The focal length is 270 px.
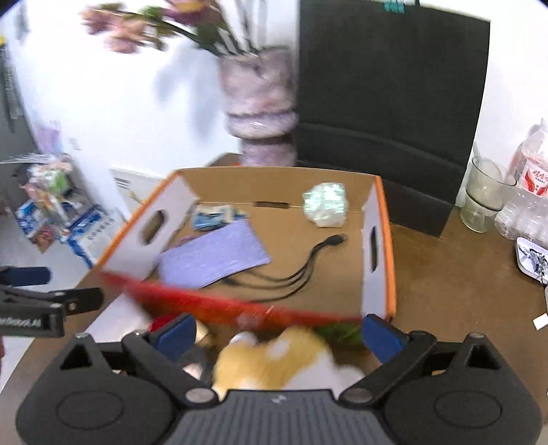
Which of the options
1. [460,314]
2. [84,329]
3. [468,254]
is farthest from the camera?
[468,254]

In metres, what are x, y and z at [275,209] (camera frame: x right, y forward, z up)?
(0.002, 0.420, 0.020)

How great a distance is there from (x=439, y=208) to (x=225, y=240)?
1.003 ft

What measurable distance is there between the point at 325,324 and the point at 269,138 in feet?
1.053

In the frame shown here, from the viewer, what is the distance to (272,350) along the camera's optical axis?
0.201 metres

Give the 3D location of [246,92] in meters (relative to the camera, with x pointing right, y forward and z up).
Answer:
(-0.042, 0.372, 0.198)

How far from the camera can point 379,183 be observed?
1.104 feet

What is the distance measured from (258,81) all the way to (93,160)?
1161mm

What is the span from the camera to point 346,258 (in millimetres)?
334

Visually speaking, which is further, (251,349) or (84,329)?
(84,329)

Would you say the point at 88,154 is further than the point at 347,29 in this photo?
Yes

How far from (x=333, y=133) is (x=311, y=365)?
305mm

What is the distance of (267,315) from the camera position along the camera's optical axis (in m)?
0.223

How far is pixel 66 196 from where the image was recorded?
4.704 feet

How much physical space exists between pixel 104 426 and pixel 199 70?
645mm

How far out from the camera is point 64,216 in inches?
50.38

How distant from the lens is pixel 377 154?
1.143 ft

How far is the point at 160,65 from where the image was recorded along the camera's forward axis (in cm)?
56.4

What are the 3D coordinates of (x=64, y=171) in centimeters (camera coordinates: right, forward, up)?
(-121.6, 120.5, 33.7)

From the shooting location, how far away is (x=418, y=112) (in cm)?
27.9

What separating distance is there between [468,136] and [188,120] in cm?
61.9

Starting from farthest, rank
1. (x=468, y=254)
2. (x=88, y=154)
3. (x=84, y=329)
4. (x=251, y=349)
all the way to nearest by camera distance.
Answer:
(x=88, y=154)
(x=468, y=254)
(x=84, y=329)
(x=251, y=349)

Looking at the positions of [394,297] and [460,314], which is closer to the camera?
[394,297]
